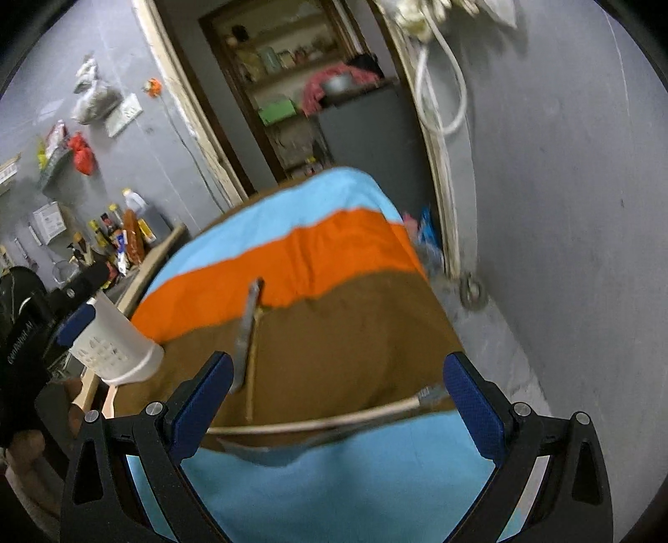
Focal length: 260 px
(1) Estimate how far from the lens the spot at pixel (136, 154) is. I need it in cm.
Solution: about 61.4 centimetres
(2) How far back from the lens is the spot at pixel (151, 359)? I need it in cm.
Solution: about 27.6 centimetres
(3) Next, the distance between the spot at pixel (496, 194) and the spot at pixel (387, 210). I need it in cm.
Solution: about 53.7 centimetres
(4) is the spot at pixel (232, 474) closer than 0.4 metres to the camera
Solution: yes
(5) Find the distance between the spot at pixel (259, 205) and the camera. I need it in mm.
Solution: about 500 millimetres
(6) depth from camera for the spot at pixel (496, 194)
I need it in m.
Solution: about 0.681 metres
